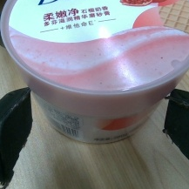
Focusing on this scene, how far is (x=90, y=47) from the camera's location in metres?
0.07

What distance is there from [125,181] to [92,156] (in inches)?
0.98

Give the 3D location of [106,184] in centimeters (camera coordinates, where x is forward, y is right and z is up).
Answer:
(11.7, 0.7, -5.5)

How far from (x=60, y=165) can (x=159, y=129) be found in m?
0.07

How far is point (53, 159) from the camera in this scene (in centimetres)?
12.3

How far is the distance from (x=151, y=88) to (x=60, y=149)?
3.35 inches

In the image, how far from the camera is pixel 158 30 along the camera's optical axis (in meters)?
0.07

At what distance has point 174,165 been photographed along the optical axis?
12.4cm

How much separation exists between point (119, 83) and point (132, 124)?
0.134ft

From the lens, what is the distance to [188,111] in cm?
8.0

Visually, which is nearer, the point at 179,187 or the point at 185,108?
the point at 185,108

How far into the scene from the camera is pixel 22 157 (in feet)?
0.40

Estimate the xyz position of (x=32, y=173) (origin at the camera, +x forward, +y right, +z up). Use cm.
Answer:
(11.8, -3.9, -5.0)

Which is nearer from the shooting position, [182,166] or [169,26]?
[169,26]

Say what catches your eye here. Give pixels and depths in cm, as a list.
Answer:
- tub (105, 61): 6.7 cm

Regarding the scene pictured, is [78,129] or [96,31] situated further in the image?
[78,129]

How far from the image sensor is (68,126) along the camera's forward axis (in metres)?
0.10

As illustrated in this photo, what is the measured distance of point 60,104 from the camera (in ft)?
0.27
